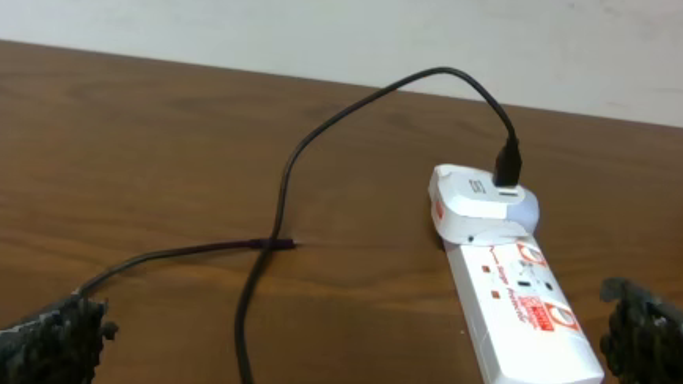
Question: Shift the hand to face the white adapter near (542, 370): how much over and up or down? (in mm) Just the number. Use signs: + is right and up.
Answer: [102, -139]

Question: From the tips of the fingers, how far forward along the approach axis is the white adapter near (542, 370)? (in mm) Just the number.
Answer: 121

